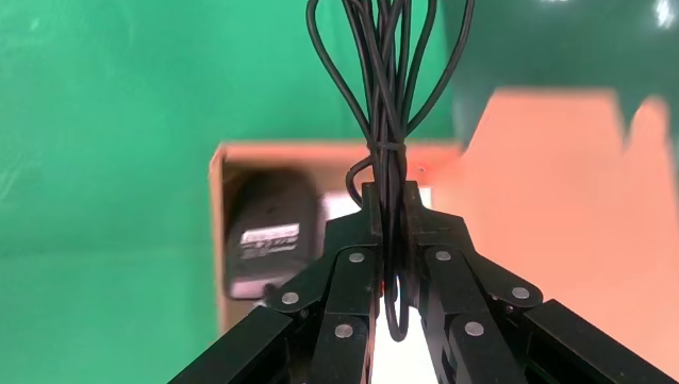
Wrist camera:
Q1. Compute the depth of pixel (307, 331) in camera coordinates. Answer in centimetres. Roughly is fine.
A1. 10 cm

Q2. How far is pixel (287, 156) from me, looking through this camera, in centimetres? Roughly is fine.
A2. 33 cm

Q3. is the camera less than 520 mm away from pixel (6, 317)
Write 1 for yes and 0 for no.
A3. 1

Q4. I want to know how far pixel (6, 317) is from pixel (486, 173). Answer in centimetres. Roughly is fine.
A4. 32 cm

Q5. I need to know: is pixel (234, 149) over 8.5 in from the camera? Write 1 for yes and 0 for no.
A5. 1

